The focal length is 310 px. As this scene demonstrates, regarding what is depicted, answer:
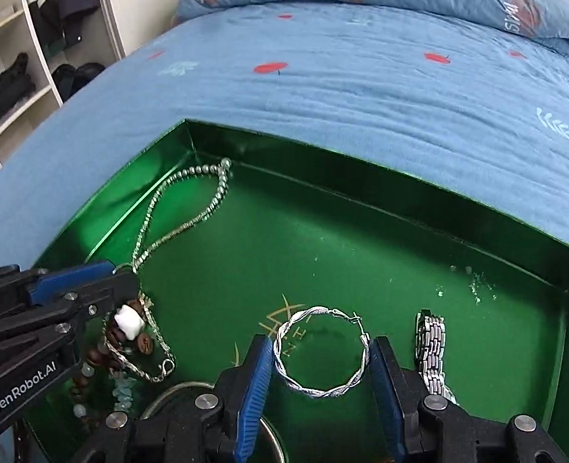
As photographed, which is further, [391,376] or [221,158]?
[221,158]

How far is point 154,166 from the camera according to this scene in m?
0.219

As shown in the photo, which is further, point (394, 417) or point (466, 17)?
point (466, 17)

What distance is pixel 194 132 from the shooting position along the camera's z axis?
0.758 feet

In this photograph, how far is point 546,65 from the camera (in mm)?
438

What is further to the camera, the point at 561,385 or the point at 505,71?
the point at 505,71

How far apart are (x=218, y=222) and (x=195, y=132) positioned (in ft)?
0.291

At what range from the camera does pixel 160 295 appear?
16.3 cm

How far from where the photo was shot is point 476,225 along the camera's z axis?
0.143m

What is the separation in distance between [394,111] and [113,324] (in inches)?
11.10

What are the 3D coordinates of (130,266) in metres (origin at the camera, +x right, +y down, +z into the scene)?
(-0.099, 0.020, 0.179)

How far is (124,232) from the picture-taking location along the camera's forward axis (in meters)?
0.200

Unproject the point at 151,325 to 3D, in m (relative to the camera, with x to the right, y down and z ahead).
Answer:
(-0.071, 0.047, 0.146)

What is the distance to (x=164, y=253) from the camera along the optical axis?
18.2 centimetres

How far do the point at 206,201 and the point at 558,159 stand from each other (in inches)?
12.97

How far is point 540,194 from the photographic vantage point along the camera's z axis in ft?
0.602

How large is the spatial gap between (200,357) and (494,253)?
16.7cm
